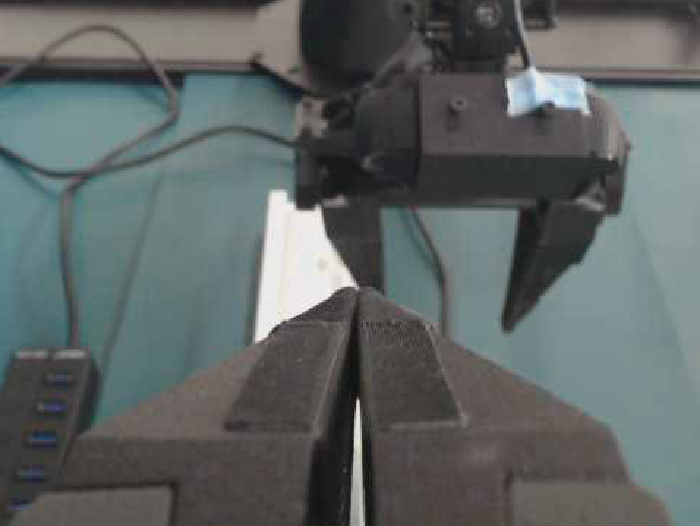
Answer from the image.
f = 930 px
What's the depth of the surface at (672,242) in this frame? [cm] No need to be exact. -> 62 cm.
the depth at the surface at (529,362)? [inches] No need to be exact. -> 21 in.
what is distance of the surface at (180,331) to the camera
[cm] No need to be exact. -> 55 cm.
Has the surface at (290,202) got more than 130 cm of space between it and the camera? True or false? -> False.
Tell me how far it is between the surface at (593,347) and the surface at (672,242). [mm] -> 124 mm.
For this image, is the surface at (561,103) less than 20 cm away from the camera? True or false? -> False.
